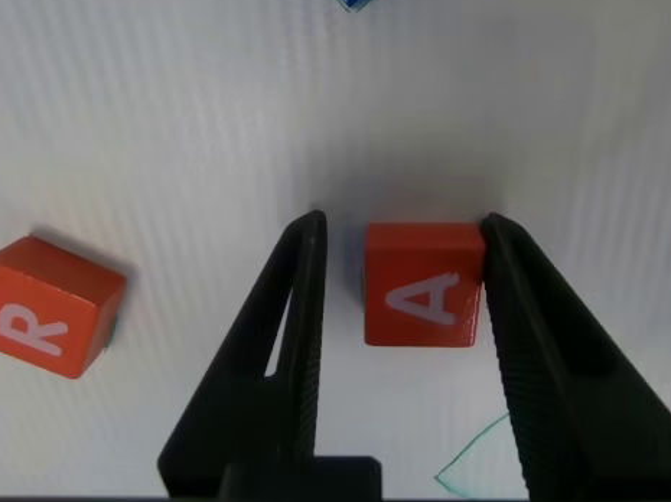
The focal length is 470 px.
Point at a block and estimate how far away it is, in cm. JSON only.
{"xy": [54, 293], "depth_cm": 11.9}
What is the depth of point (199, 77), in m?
0.11
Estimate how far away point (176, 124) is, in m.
0.11
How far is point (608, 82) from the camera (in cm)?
10.6
